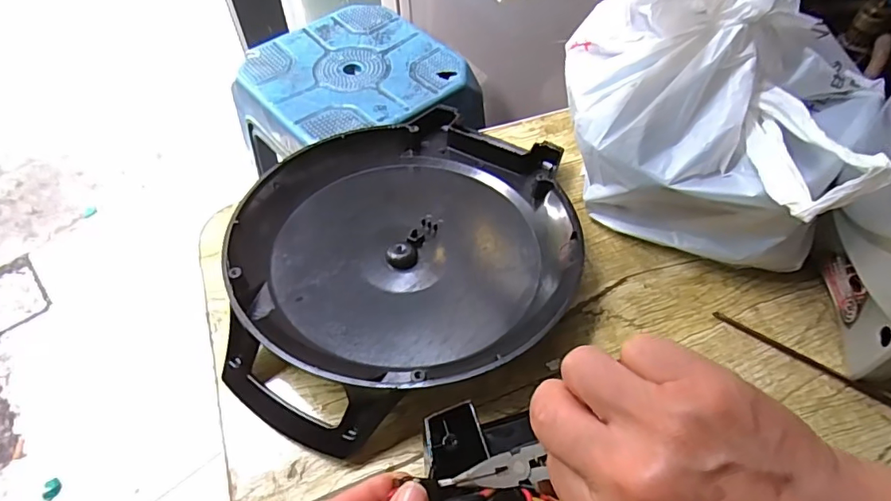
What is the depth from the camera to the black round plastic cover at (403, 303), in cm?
48.8
